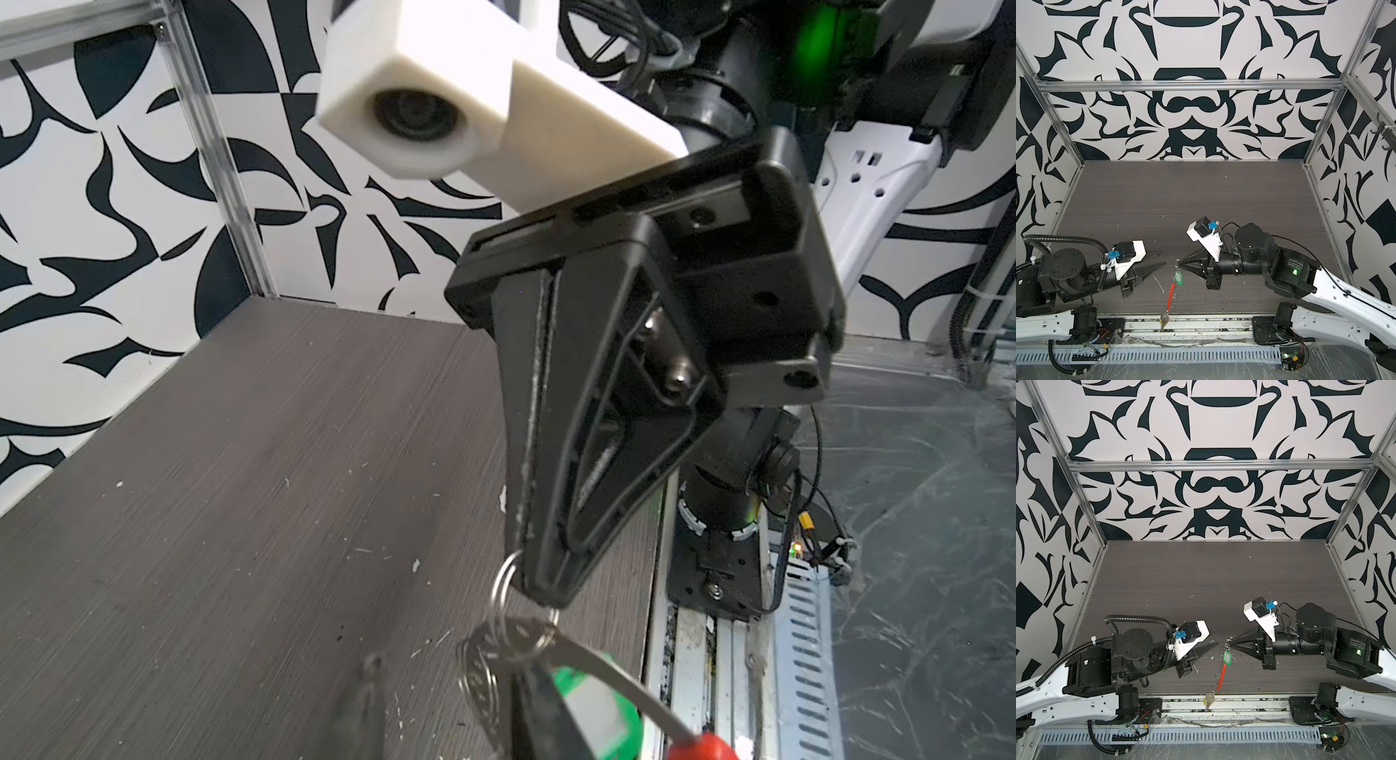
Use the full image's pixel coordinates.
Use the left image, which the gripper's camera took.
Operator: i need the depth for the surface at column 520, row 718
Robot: 82 mm
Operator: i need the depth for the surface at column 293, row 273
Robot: 941 mm
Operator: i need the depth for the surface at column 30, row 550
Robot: 527 mm
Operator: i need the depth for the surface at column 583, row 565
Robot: 141 mm
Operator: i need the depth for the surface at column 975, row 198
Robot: 626 mm
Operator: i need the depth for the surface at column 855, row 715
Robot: 408 mm
